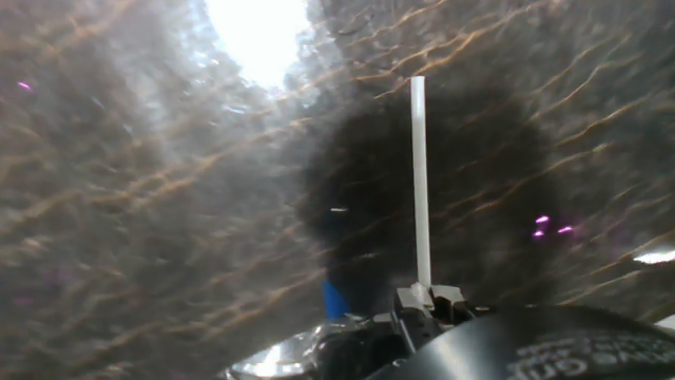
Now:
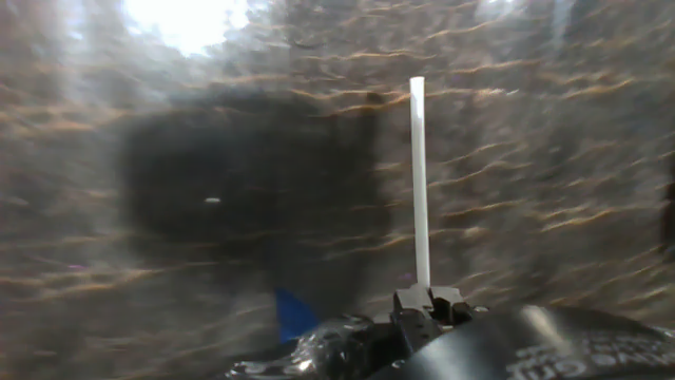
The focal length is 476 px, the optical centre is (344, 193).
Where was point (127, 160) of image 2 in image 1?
[233, 197]
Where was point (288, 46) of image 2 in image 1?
[333, 39]
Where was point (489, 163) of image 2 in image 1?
[590, 72]
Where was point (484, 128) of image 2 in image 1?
[570, 37]
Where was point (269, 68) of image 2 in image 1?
[325, 66]
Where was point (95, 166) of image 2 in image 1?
[210, 211]
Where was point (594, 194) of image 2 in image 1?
out of view
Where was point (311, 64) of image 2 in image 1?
[361, 46]
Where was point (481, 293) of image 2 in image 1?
[630, 215]
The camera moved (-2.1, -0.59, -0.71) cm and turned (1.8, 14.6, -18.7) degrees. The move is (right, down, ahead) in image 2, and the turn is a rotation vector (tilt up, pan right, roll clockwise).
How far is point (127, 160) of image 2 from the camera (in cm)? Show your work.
Match in image 1: (233, 197)
Lens distortion: small
With the camera's turn undone = (233, 197) rotated by (-1.8, -14.6, 18.7) degrees = (99, 153)
Shift in x = 99 - 127 = -28 px
Pixels from centre = 99 - 344 = -245 px
Depth = (focal length × move right - pixels from centre × move ahead) / shift = (476 × (-2.1) - (-245) × (-0.71)) / (-28) = (-999.6 - 173.95) / (-28) = -1173.55 / (-28) = 41.9 cm
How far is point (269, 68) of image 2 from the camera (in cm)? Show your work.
Match in image 1: (325, 66)
Lens distortion: small
With the camera's turn undone = (325, 66) rotated by (-1.8, -14.6, 18.7) degrees = (244, 59)
Shift in x = 244 - 269 = -25 px
Pixels from centre = 244 - 344 = -100 px
Depth = (focal length × move right - pixels from centre × move ahead) / shift = (476 × (-2.1) - (-100) × (-0.71)) / (-25) = (-999.6 - 71) / (-25) = -1070.6 / (-25) = 42.8 cm
